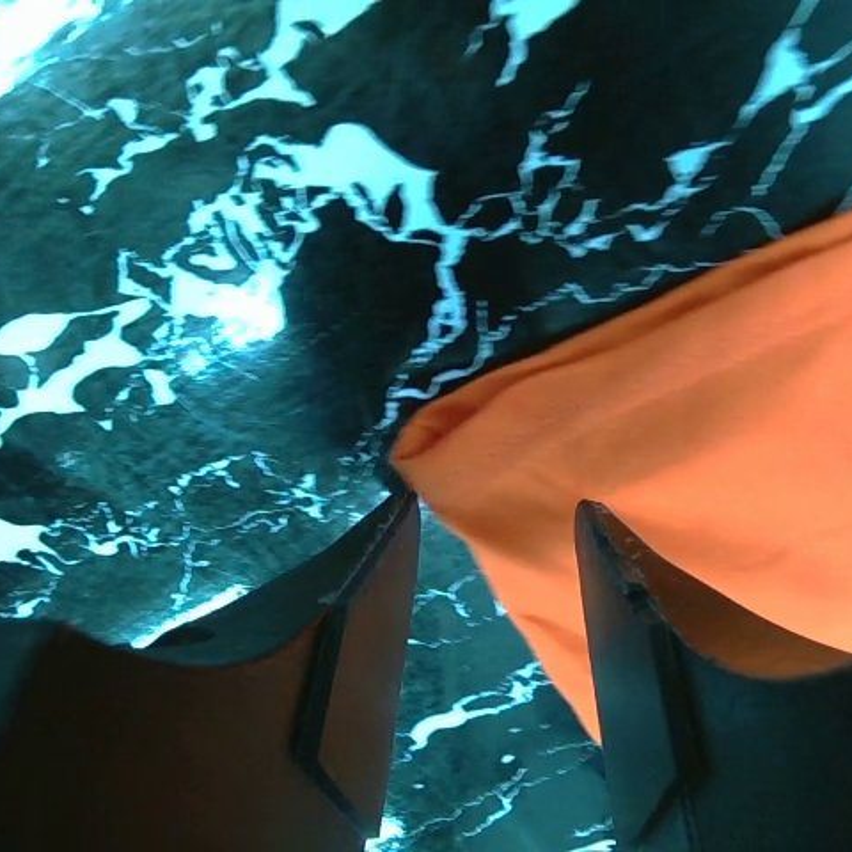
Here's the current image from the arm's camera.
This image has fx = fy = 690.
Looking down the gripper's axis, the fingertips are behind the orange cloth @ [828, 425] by 2.1 cm.
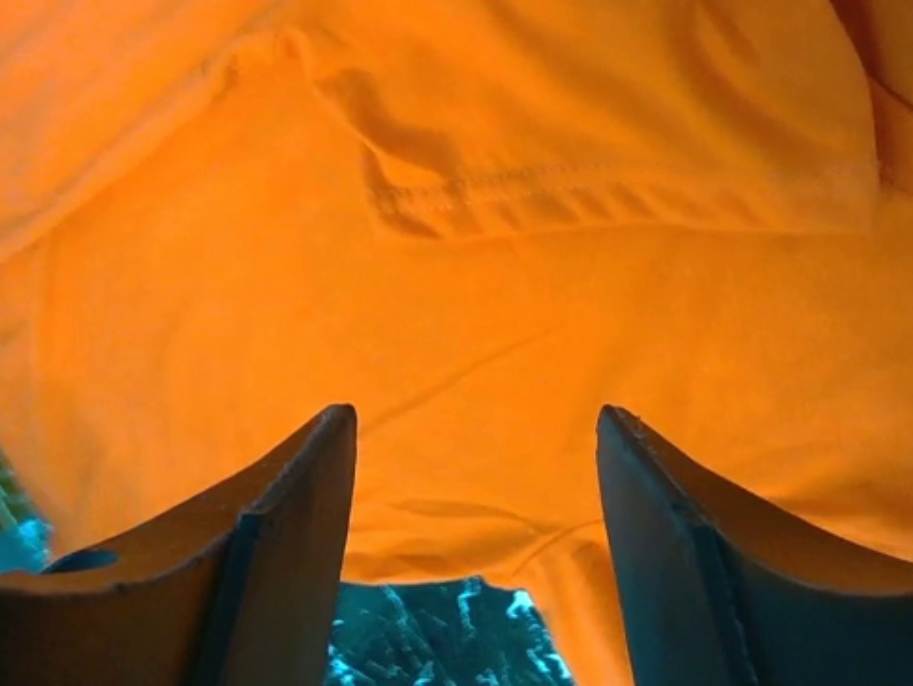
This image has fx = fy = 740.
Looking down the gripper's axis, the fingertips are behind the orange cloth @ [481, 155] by 10.6 cm.
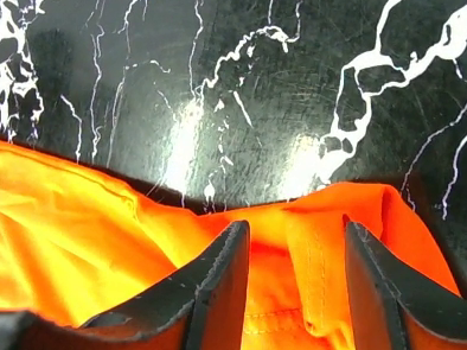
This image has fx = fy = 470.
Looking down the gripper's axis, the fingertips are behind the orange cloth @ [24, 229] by 7.2 cm.
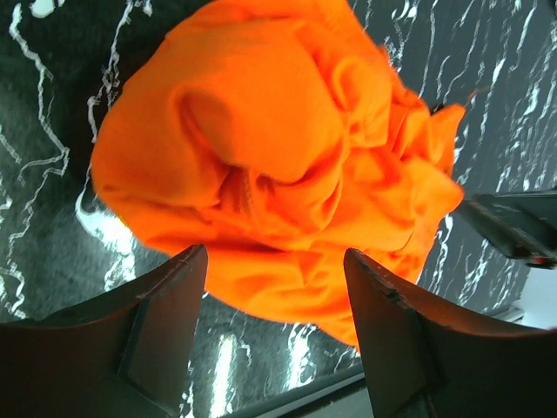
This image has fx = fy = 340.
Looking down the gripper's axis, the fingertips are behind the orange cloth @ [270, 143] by 3.7 cm.
